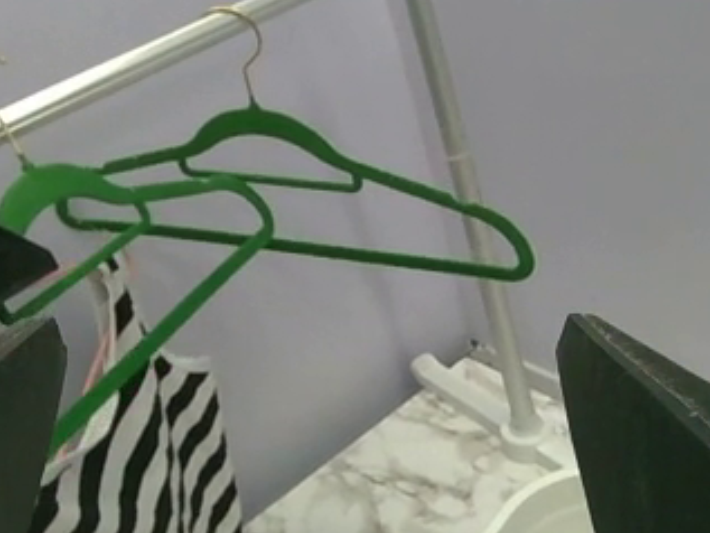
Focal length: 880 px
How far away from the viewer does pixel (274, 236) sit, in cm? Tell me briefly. Relative to the camera, pixel (274, 236) sits at a depth of 92.0cm.
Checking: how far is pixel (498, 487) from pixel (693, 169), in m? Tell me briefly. A straight line from pixel (498, 487) to pixel (693, 169) would be 0.379m long.
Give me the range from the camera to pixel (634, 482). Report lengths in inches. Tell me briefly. Pixel (634, 482) has a depth from the camera of 4.5in.
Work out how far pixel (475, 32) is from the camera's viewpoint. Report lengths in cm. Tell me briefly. Pixel (475, 32) is at a depth of 87.2cm.
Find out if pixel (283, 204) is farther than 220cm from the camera no
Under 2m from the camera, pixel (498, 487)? yes
